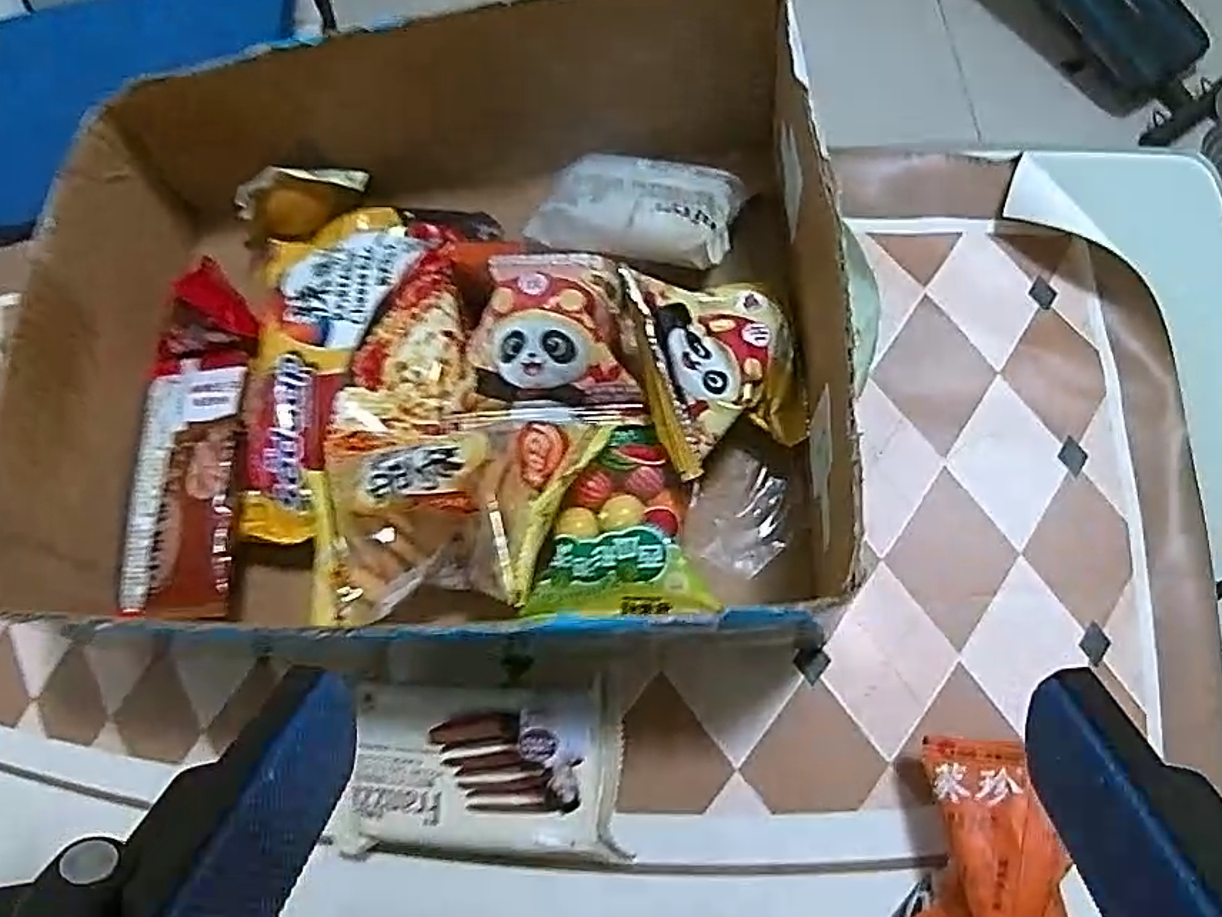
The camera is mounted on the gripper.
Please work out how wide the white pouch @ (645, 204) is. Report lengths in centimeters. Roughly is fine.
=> 8
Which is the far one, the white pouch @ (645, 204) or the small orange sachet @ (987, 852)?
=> white pouch
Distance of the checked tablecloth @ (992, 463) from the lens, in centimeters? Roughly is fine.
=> 39
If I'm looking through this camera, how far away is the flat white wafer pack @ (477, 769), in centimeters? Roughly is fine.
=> 32
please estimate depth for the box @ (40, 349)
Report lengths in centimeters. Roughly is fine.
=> 33
